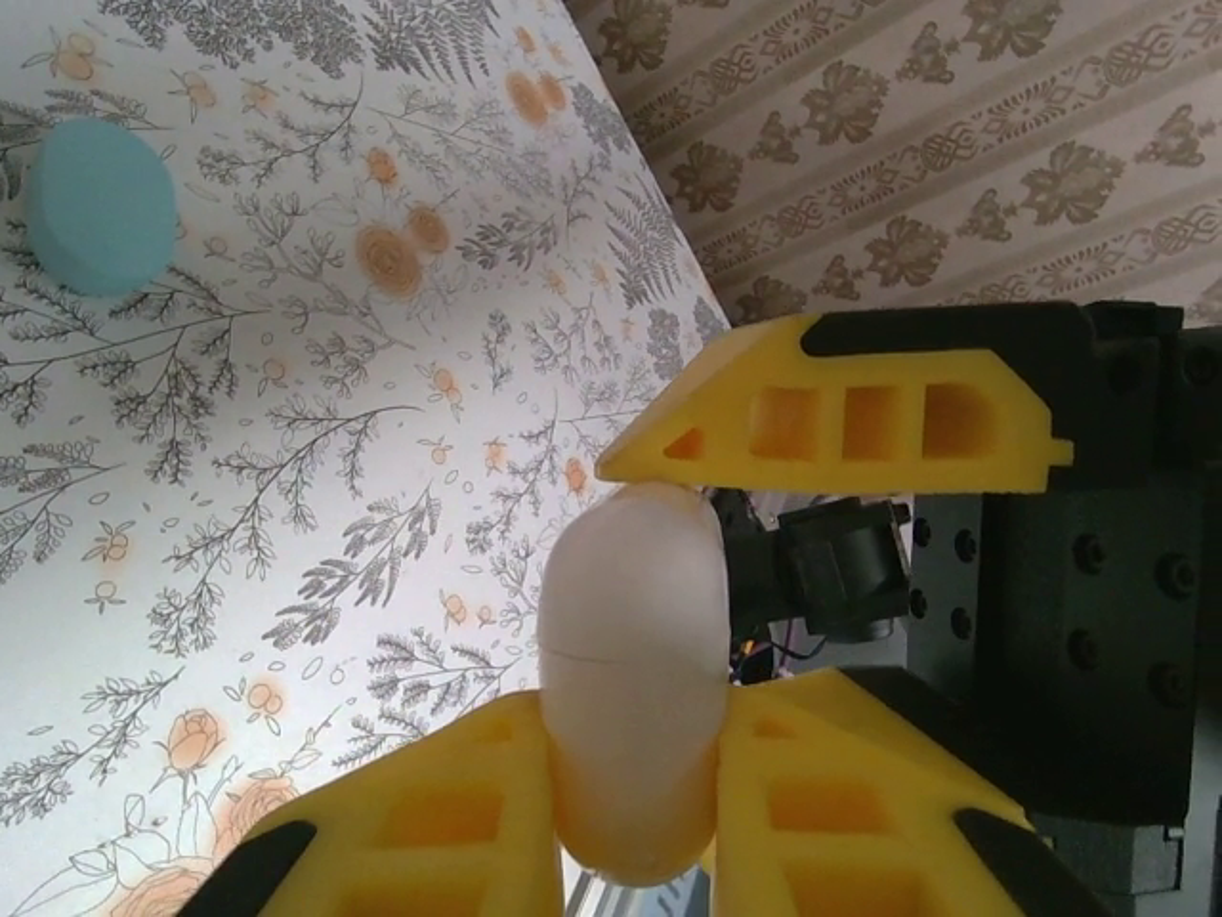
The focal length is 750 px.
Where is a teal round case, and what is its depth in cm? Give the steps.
Pixel: (100, 205)
Edges: (96, 297), (110, 123)
Apparent size = sqrt((110 - 96)^2 + (297 - 123)^2) = 175 px
Real size ≈ 6.1 cm
Distance = focal length * real size / apparent size = 750 * 6.1 / 175 = 26.1 cm
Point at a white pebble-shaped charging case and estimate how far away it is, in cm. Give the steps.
Pixel: (631, 652)
Edges: (542, 689), (728, 681)
Apparent size = sqrt((728 - 542)^2 + (689 - 681)^2) = 186 px
Real size ≈ 2.0 cm
Distance = focal length * real size / apparent size = 750 * 2.0 / 186 = 8.1 cm
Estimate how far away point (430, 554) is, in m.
0.352
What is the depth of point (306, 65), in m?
0.367
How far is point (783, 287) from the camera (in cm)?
73.1
